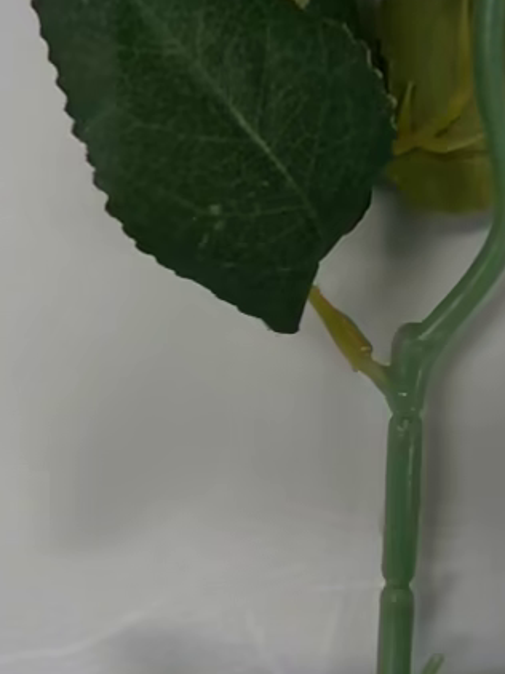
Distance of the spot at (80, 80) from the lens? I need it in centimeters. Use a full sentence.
The spot at (80, 80) has a depth from the camera of 6.9 centimeters.

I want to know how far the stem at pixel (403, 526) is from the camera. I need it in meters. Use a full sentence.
In this image, the depth of the stem at pixel (403, 526) is roughly 0.107 meters.

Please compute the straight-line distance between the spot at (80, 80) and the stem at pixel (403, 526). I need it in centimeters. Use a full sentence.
The segment joining the spot at (80, 80) and the stem at pixel (403, 526) has a length of 8.4 centimeters.

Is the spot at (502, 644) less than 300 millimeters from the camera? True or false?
true

